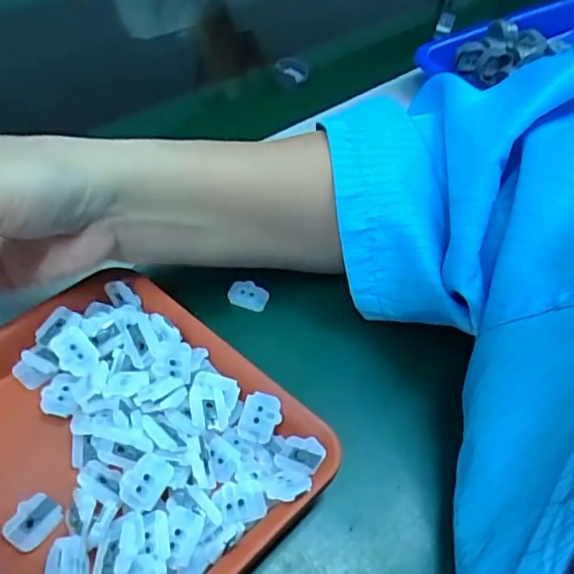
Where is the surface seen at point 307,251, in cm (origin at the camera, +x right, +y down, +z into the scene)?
(1.0, -1.7, 30.9)

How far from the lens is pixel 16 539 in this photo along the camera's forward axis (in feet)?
0.670

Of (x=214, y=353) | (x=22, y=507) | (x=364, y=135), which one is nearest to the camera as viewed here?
(x=22, y=507)

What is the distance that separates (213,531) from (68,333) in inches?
4.38

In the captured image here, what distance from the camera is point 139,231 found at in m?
0.259

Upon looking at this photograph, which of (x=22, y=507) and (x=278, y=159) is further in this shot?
(x=278, y=159)

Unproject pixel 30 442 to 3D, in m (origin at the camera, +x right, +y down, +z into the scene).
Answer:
(-0.115, 0.070, 0.241)

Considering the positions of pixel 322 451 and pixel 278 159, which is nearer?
pixel 322 451

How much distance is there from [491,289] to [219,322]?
5.57 inches

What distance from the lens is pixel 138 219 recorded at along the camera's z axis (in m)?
0.253

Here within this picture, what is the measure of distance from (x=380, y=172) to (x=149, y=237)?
115 mm

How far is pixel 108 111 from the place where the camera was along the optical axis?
94.3 cm

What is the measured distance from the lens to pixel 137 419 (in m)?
0.233

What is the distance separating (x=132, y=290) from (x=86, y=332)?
36 mm

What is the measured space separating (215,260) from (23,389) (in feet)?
0.366

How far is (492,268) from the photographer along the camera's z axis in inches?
10.00

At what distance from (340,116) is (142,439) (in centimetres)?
19.7

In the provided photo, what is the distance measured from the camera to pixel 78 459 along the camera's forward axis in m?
0.234

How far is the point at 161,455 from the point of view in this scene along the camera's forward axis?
0.221m

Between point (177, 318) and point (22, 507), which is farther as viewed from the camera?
point (177, 318)

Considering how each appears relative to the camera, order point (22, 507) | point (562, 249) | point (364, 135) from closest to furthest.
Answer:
point (22, 507), point (562, 249), point (364, 135)

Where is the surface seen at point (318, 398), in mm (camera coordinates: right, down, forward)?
(16, 60, 301)

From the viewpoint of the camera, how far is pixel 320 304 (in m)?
0.323
